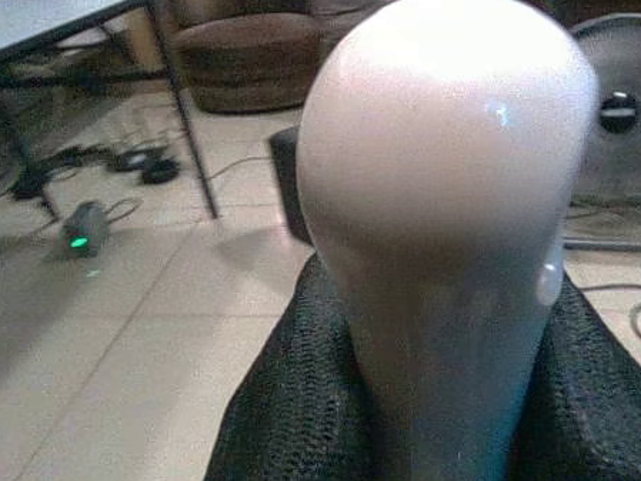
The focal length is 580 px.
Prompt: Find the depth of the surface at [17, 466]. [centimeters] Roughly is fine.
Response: about 103 cm

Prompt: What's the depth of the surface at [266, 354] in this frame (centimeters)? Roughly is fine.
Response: about 7 cm

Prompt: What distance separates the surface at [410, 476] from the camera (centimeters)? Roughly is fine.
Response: about 7 cm

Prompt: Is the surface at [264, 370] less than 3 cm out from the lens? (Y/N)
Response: N

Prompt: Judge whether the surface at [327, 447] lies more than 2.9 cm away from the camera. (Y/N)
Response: Y

